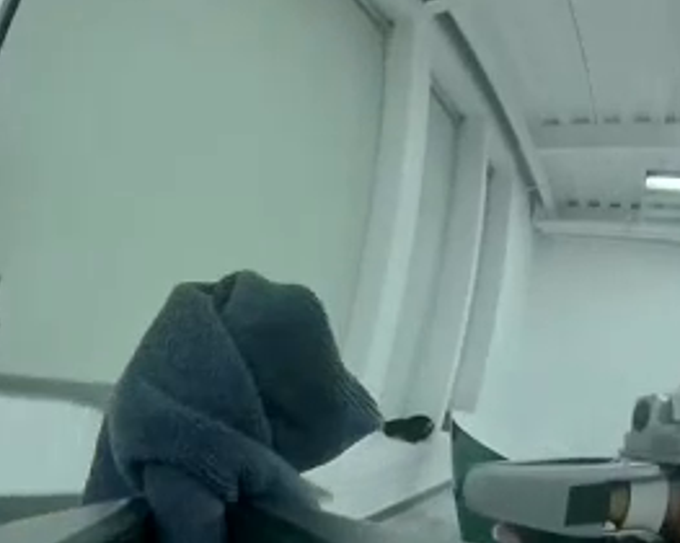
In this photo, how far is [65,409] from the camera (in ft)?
1.489

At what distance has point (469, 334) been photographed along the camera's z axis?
10.516 ft

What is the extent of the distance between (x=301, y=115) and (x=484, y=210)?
2344 mm

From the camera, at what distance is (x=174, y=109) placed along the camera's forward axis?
0.982 m

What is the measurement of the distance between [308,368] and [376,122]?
1.931 meters

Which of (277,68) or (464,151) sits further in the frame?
(464,151)

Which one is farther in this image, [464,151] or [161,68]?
[464,151]

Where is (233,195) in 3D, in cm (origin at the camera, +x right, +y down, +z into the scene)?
(-31.5, -24.2, 117.6)

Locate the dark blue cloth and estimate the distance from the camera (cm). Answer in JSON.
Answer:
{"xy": [215, 412], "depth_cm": 9.0}

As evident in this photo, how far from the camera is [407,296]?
225.9cm

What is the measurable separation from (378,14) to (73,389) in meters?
2.091

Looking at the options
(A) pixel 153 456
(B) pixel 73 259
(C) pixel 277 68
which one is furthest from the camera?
(C) pixel 277 68

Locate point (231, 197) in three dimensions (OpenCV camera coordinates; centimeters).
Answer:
(-32.1, -23.2, 116.6)

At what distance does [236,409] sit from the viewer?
0.304 ft

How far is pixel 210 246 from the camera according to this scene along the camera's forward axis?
110.6 cm

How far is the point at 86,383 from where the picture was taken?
0.624m

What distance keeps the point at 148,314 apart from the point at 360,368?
38.76 inches

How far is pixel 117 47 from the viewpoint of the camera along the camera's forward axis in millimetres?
826
